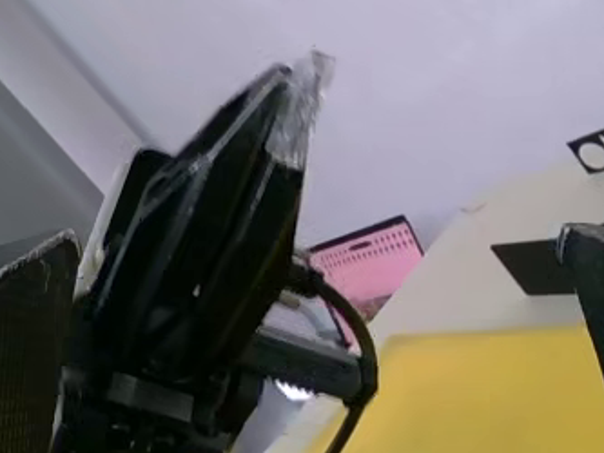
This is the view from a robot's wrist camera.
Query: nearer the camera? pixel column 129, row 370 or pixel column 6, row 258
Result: pixel column 6, row 258
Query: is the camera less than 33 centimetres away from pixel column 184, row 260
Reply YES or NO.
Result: YES
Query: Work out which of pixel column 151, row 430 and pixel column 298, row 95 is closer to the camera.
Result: pixel column 298, row 95
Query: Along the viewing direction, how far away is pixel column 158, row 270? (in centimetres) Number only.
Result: 13.7
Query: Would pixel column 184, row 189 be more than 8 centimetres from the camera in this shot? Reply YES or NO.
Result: YES
